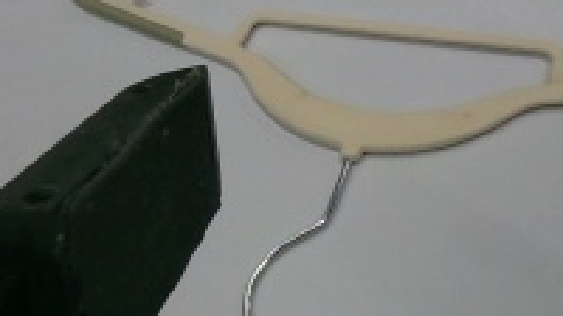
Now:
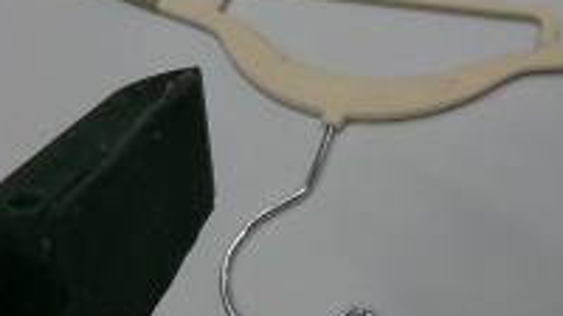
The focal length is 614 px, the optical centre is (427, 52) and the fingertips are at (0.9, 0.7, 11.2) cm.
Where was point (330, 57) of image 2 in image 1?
[348, 92]
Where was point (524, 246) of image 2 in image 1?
[537, 274]
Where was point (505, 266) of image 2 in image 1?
[518, 293]
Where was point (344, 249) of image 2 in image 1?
[362, 278]
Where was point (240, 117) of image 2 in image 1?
[260, 149]
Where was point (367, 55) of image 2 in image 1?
[383, 89]
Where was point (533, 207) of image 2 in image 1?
[545, 237]
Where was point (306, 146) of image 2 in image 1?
[325, 178]
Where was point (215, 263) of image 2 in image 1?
[237, 294]
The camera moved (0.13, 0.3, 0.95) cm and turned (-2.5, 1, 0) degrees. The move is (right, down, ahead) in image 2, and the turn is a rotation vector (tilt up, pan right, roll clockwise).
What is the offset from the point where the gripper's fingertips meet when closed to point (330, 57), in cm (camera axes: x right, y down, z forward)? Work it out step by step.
Same point in image 1: (348, 92)
Lens distortion: small
With the camera's turn undone = (348, 92) rotated by (2.5, -1, 0) degrees = (337, 65)
Disparity in y = 65 − 57 = 8 px, too small to triangulate
Estimated depth ≈ 25.4 cm
Right of the camera = (x − centre x) × depth / focal length = (330 − 427) × 25.4 / 614 = -4.0 cm
Down from the camera = (y − centre y) × depth / focal length = (57 − 52) × 25.4 / 614 = 0.2 cm
From the fingertips = (right, down, depth) − fingertips = (-4.0, 0.2, 25.4) − (0.9, 0.7, 11.2) = (-4.9, -0.5, 14.2) cm
Between the fingers? no
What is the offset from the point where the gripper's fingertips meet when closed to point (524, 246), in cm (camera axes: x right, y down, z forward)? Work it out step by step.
Same point in image 1: (537, 274)
Lens distortion: small
With the camera's turn undone = (537, 274) rotated by (2.5, -1, 0) degrees = (524, 244)
Disparity in y = 244 − 246 = -2 px, too small to triangulate
Estimated depth ≈ 19.3 cm
Right of the camera = (x − centre x) × depth / focal length = (524 − 427) × 19.3 / 614 = 3.0 cm
Down from the camera = (y − centre y) × depth / focal length = (246 − 52) × 19.3 / 614 = 6.1 cm
From the fingertips = (right, down, depth) − fingertips = (3.0, 6.1, 19.3) − (0.9, 0.7, 11.2) = (2.1, 5.4, 8.1) cm
Between the fingers? no
